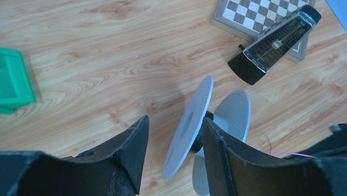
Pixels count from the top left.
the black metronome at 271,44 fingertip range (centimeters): 32.2
